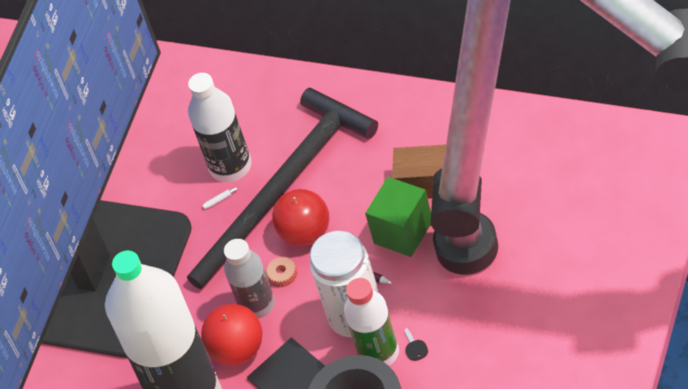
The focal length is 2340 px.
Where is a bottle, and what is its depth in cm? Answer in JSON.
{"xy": [247, 278], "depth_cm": 285.2}
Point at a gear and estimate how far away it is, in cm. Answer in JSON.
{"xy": [280, 267], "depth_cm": 295.1}
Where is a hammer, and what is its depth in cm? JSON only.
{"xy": [285, 175], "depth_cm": 301.3}
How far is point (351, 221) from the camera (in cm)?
298.3
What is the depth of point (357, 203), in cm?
299.7
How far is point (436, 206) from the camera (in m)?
2.814
